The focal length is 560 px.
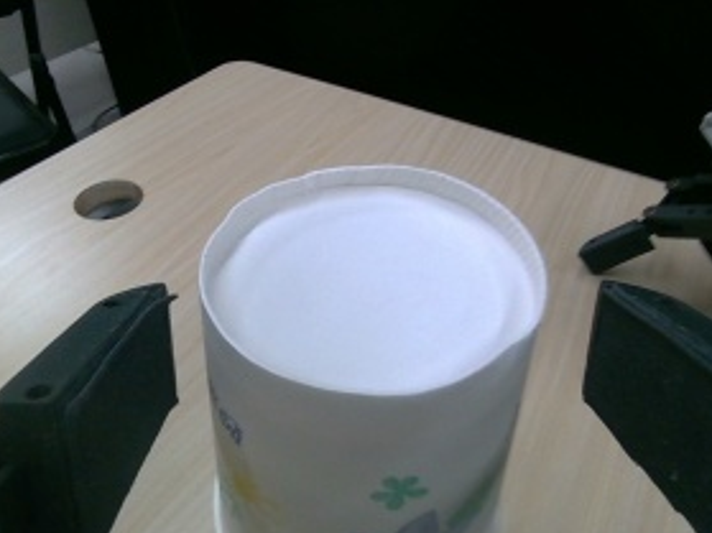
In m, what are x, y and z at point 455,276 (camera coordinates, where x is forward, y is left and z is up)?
(0.100, -0.018, -0.002)

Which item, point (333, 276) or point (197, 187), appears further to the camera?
point (197, 187)

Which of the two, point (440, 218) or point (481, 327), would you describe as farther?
point (440, 218)

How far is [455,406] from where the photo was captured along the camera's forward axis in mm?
82

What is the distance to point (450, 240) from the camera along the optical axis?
0.352 ft

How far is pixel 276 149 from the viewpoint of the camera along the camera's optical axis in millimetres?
456

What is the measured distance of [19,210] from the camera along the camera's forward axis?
0.383m

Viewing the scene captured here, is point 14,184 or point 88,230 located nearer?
point 88,230

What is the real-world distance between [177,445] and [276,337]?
202 millimetres

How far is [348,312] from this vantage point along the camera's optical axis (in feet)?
0.304

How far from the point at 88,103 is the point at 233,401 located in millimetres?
1832

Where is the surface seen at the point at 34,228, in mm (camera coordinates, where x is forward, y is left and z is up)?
(370, 222, 27)

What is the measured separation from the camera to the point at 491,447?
0.096m

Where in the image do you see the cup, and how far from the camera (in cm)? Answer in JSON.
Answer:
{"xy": [366, 394], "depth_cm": 7.7}

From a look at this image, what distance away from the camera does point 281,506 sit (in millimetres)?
94

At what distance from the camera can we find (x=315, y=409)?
79mm

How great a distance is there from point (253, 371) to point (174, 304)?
0.865 feet

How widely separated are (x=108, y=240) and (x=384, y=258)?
31.3 cm
